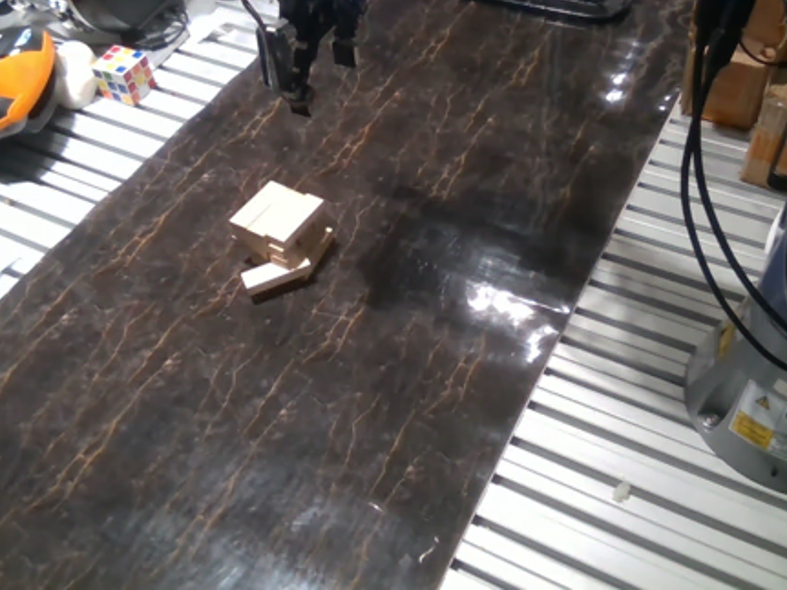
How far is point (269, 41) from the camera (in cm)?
72.7
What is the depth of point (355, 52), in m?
0.847
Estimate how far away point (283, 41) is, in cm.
72.6
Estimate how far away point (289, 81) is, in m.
0.753
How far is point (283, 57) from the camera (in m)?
0.734
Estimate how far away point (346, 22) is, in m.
0.804
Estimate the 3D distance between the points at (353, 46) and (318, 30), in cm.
8.5
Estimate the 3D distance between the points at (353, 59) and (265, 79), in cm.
12.5
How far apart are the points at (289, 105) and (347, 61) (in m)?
0.098
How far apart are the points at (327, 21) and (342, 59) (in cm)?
8.0
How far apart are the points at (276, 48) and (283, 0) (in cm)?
4.2
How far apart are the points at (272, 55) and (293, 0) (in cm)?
5.0
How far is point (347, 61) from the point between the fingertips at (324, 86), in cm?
4.3
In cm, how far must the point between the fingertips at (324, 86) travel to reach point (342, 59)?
4.3
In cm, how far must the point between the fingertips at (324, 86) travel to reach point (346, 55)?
4.4
